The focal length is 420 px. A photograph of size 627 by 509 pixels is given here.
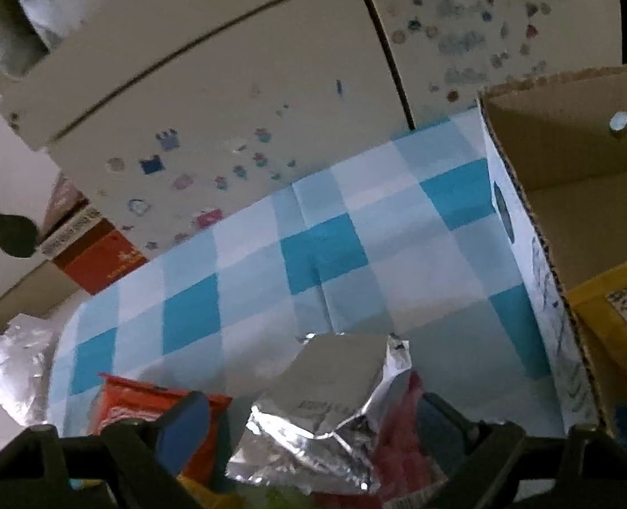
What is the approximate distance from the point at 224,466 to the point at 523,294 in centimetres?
19.4

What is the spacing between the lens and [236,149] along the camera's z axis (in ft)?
1.057

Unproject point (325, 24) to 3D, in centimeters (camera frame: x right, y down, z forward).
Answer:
(0.8, -16.6, 26.8)

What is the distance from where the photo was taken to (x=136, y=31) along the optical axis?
240 mm

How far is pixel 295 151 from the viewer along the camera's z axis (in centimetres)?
33.4

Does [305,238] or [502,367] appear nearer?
[502,367]

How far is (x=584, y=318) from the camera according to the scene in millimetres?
174

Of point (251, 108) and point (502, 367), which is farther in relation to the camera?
point (251, 108)

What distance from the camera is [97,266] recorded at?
56.5 cm

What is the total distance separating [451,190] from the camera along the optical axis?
280mm

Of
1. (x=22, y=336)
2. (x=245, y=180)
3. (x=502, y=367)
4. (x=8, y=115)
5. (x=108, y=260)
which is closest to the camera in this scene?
(x=502, y=367)

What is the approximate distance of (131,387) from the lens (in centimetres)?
23.1

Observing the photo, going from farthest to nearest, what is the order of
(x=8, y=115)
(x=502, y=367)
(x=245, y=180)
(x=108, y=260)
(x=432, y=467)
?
(x=108, y=260), (x=245, y=180), (x=8, y=115), (x=502, y=367), (x=432, y=467)

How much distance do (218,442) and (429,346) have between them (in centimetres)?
13.4

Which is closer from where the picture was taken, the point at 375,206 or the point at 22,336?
the point at 375,206

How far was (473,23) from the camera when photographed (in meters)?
0.282

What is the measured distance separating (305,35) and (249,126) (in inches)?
3.25

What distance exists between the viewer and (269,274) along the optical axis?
294 mm

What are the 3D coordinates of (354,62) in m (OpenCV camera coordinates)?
(0.031, -0.146, 0.292)

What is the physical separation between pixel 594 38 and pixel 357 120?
0.258 meters

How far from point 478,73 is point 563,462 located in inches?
13.01

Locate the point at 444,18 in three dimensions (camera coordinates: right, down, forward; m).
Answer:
(0.099, -0.186, 0.277)

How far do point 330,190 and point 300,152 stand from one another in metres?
0.042
